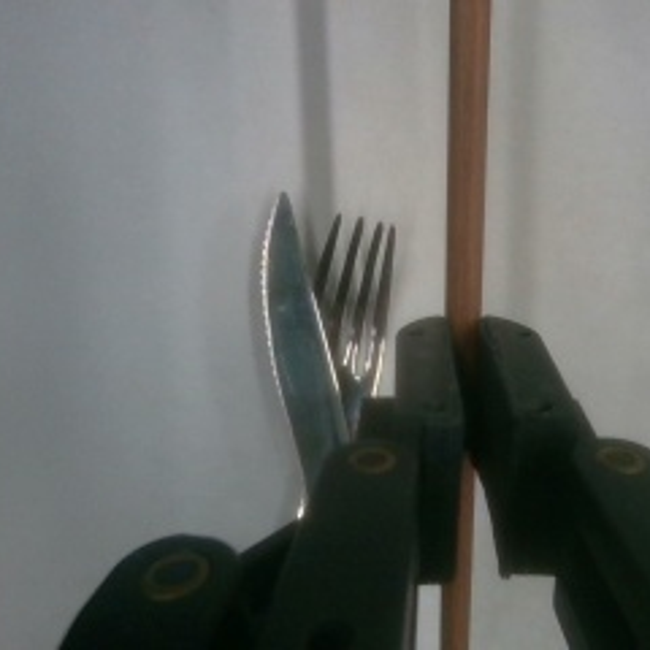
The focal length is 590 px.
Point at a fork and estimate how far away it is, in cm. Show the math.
Position in the image: (353, 304)
Endpoints: (341, 400), (359, 217)
Size in the image = sqrt((359 - 341)**2 + (400 - 217)**2) = 184 px
Real size ~ 5.0 cm
Depth = focal length * real size / size in the image = 590 * 5.0 / 184 = 16.0 cm
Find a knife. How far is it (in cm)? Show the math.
Position in the image: (299, 345)
Endpoints: (271, 350), (324, 337)
Size in the image = sqrt((324 - 271)**2 + (350 - 337)**2) = 55 px
Real size ~ 1.4 cm
Depth = focal length * real size / size in the image = 590 * 1.4 / 55 = 15.0 cm
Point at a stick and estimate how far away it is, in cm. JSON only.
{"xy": [461, 153], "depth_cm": 8.6}
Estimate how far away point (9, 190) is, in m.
0.143
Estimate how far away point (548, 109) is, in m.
0.173
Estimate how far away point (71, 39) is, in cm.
14.6
